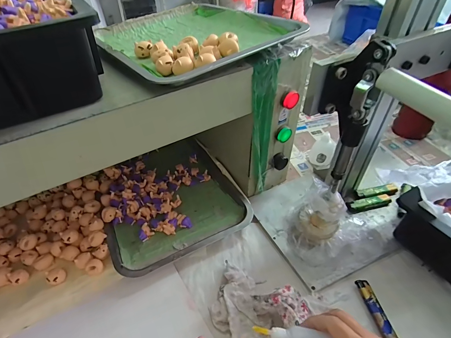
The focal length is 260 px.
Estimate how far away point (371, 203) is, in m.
0.480
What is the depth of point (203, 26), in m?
0.415
